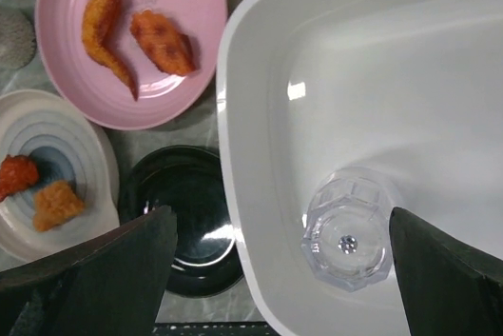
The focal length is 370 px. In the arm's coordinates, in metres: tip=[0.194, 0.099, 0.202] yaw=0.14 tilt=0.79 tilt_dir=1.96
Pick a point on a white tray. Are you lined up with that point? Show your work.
White tray: at (428, 61)
Going straight down, the gripper lands at: (344, 164)
Gap right in the image ≈ 0.069 m
Gap up in the image ≈ 0.087 m
Image right, in the arm's axes = (cos(yaw), sin(yaw)) = (cos(0.14), sin(0.14)) = (0.990, 0.140)
Image up, in the arm's axes = (-sin(yaw), cos(yaw)) = (-0.140, 0.990)
Move = gap right · image right + gap up · image up = 0.069 · (0.990, 0.140) + 0.087 · (-0.140, 0.990) = (0.056, 0.096) m
Goal = tip + move = (0.194, 0.099) + (0.056, 0.096) = (0.250, 0.195) m
Length of the move = √(0.056² + 0.096²) = 0.111 m
Lined up (within 0.02 m)? 0.111 ≥ 0.02, so no
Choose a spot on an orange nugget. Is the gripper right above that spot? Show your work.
Orange nugget: at (166, 47)
Going straight down, the gripper lands at: (344, 164)
Gap right in the image ≈ -0.158 m
Gap up in the image ≈ 0.106 m
Image right, in the arm's axes = (cos(yaw), sin(yaw)) = (cos(0.14), sin(0.14)) = (0.990, 0.140)
Image up, in the arm's axes = (-sin(yaw), cos(yaw)) = (-0.140, 0.990)
Move = gap right · image right + gap up · image up = -0.158 · (0.990, 0.140) + 0.106 · (-0.140, 0.990) = (-0.171, 0.083) m
Goal = tip + move = (0.194, 0.099) + (-0.171, 0.083) = (0.023, 0.182) m
Length of the move = √((-0.171)² + 0.083²) = 0.190 m
Lined up (within 0.02 m)? 0.190 ≥ 0.02, so no
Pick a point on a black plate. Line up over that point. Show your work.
Black plate: at (179, 177)
Going straight down, the gripper lands at: (344, 164)
Gap right in the image ≈ -0.159 m
Gap up in the image ≈ -0.015 m
Image right, in the arm's axes = (cos(yaw), sin(yaw)) = (cos(0.14), sin(0.14)) = (0.990, 0.140)
Image up, in the arm's axes = (-sin(yaw), cos(yaw)) = (-0.140, 0.990)
Move = gap right · image right + gap up · image up = -0.159 · (0.990, 0.140) + (-0.015) · (-0.140, 0.990) = (-0.155, -0.037) m
Goal = tip + move = (0.194, 0.099) + (-0.155, -0.037) = (0.039, 0.062) m
Length of the move = √((-0.155)² + (-0.037)²) = 0.159 m
Lined up before the move (within 0.02 m)? 0.159 ≥ 0.02, so no
